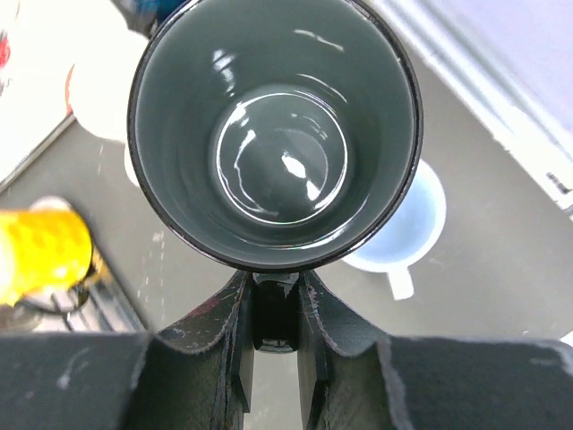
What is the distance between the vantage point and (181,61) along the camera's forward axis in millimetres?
113

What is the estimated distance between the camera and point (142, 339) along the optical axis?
0.034 metres

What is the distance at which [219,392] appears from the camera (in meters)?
0.053

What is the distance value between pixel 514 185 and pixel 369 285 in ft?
0.530

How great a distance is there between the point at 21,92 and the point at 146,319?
12.02 inches

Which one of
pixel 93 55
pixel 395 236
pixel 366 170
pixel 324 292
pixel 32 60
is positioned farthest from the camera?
pixel 32 60

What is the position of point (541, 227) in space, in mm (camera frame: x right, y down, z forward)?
(231, 8, 315)

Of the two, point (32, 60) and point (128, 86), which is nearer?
point (128, 86)

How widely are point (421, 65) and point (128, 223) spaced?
1.136ft

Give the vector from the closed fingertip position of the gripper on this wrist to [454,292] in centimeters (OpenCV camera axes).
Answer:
(16.1, 4.9, 17.7)

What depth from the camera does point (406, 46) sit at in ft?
1.118

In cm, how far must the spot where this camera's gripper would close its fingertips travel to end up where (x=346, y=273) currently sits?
20.8

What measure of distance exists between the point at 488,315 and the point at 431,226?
0.145 meters

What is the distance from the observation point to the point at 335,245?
0.105 meters

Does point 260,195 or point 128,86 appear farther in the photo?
point 128,86

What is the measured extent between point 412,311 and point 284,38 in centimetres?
28.7

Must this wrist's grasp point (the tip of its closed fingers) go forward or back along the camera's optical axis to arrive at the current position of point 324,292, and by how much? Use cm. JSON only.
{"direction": "back", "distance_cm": 4.4}

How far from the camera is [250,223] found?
138mm

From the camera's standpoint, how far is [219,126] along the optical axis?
13.7 centimetres

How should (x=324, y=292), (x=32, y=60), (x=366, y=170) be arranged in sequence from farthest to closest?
1. (x=32, y=60)
2. (x=366, y=170)
3. (x=324, y=292)

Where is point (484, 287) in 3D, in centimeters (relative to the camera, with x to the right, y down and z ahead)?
(18.3, 6.4, 32.1)

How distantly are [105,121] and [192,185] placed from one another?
22.2 cm

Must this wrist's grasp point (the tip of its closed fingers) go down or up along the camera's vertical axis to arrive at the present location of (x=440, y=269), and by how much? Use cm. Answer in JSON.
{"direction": "down", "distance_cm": 2.8}

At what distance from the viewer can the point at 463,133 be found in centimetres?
32.8

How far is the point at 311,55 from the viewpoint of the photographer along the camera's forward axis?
4.80 inches

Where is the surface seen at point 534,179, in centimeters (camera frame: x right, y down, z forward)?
(22.6, -3.5, 31.7)

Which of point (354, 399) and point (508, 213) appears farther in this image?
point (508, 213)
